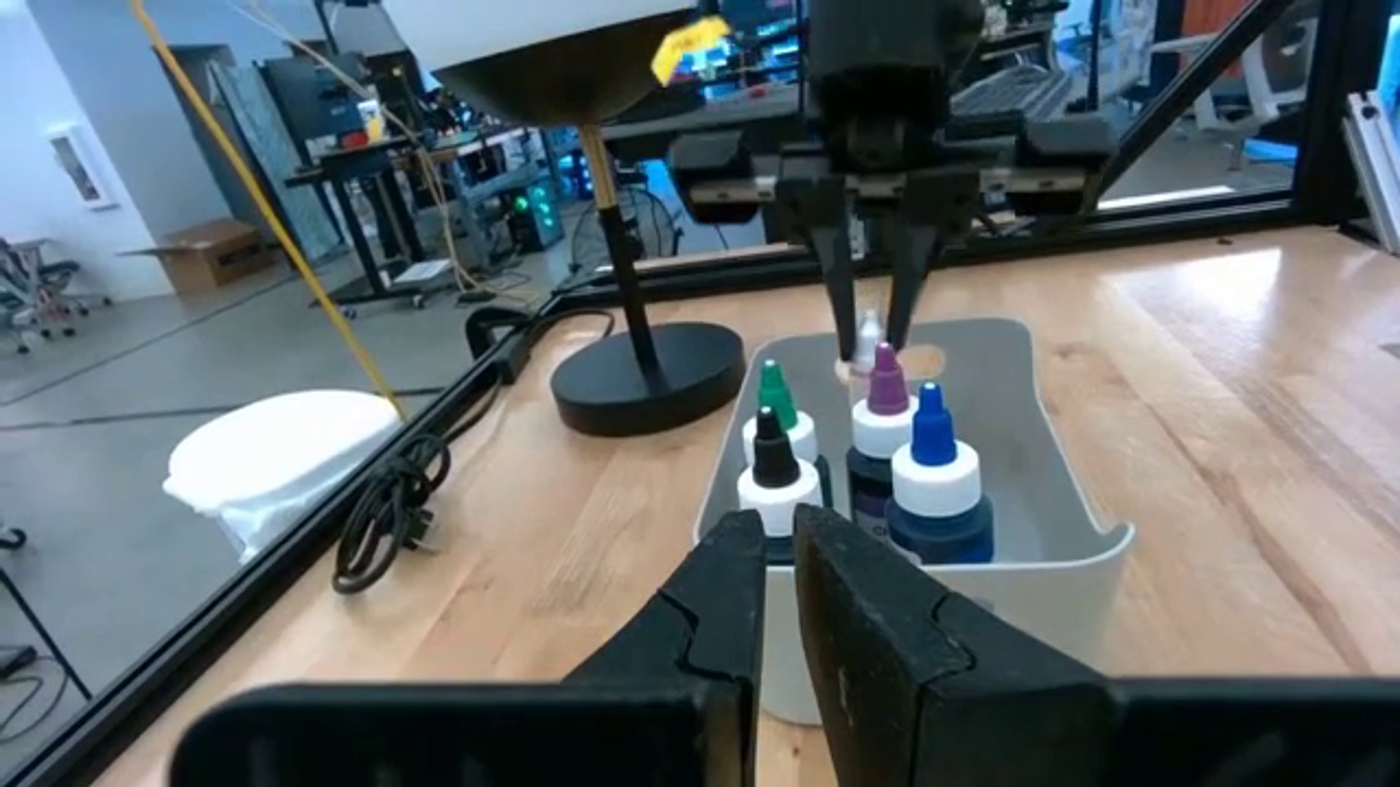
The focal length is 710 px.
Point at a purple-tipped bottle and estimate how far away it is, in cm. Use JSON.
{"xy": [882, 416], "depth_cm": 25.8}
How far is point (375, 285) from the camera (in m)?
4.111
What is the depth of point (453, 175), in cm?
418.3
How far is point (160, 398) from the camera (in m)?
3.455
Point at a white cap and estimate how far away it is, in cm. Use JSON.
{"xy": [935, 490], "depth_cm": 22.1}
